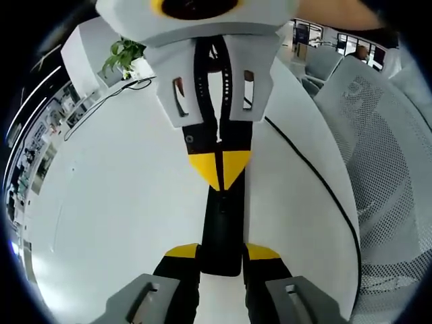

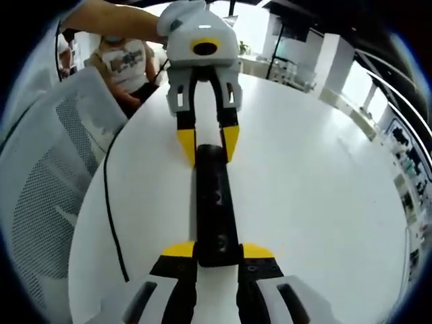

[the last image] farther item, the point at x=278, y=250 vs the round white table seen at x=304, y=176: The round white table seen at x=304, y=176.
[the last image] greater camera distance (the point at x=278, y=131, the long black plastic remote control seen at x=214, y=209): The point at x=278, y=131.
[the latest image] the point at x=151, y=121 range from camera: 9.7 inches.
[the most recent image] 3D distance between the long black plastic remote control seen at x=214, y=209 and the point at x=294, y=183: 5.5 inches.
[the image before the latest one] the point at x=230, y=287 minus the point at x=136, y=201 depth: -2.3 inches.
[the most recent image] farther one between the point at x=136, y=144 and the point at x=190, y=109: The point at x=136, y=144.
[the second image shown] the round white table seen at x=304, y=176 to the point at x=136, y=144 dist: 11.2 inches.
